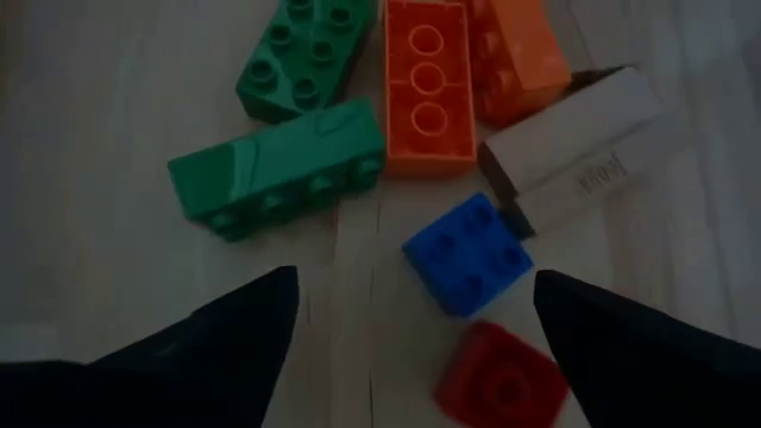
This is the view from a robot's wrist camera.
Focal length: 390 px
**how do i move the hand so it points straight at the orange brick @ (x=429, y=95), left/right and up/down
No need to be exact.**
Right: 1 centimeter, up: 5 centimeters.

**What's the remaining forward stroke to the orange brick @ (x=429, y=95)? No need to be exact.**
5 centimeters.

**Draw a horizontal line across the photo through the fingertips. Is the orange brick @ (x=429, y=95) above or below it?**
In the photo, the orange brick @ (x=429, y=95) is above the fingertips.

